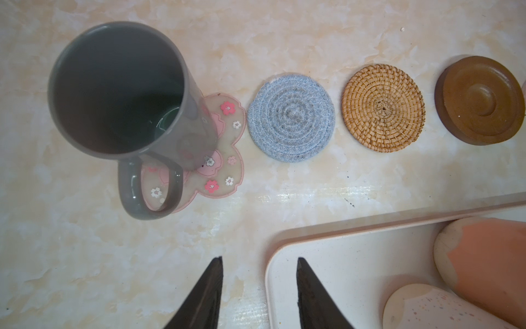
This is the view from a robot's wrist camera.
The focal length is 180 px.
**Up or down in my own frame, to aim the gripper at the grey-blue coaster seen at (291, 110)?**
In the tool frame, pointing straight at the grey-blue coaster seen at (291, 110) requires the gripper to move up.

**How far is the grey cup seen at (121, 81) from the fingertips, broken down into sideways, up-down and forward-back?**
Go 110 millimeters left, 75 millimeters up and 94 millimeters forward.

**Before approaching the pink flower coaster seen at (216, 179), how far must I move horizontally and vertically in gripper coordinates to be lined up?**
The sideways and vertical offset from the gripper's axis to the pink flower coaster seen at (216, 179) is 52 millimeters left and 29 millimeters down.

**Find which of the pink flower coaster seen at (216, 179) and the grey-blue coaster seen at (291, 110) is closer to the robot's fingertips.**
the pink flower coaster

